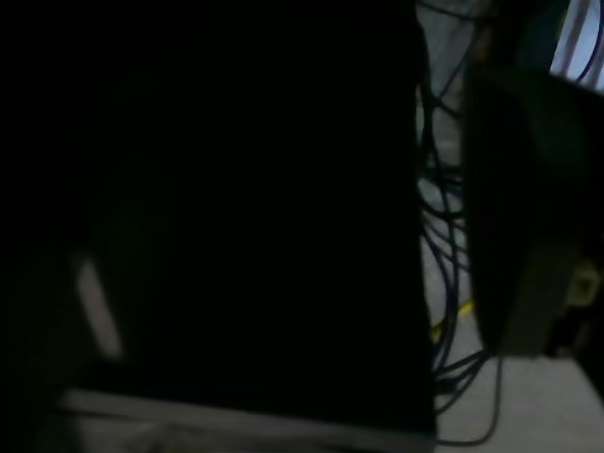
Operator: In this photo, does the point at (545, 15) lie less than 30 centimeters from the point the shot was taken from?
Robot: No
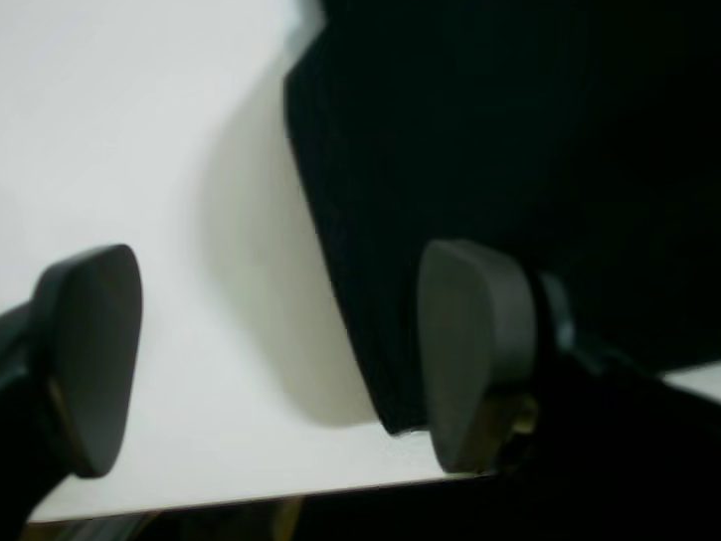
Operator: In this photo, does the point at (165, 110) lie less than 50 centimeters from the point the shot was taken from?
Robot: Yes
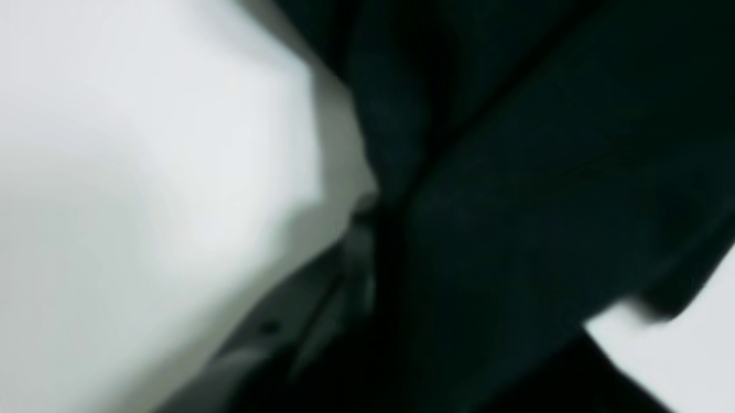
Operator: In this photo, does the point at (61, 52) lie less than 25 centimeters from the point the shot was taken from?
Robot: Yes
